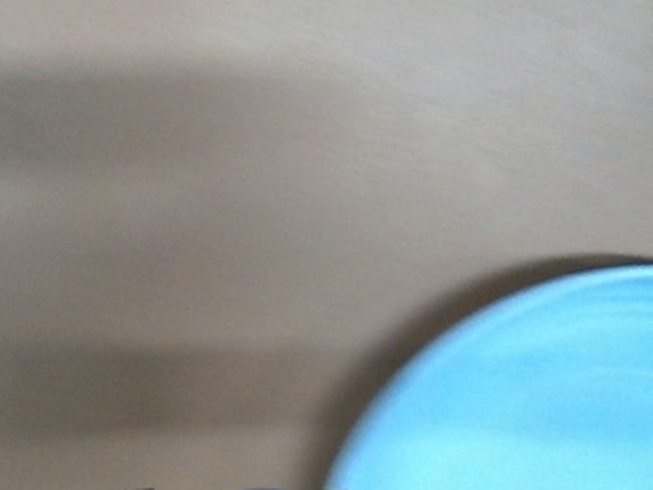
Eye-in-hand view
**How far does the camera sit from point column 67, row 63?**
23.0cm

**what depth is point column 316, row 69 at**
23.5cm

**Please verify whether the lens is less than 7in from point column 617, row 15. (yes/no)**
No

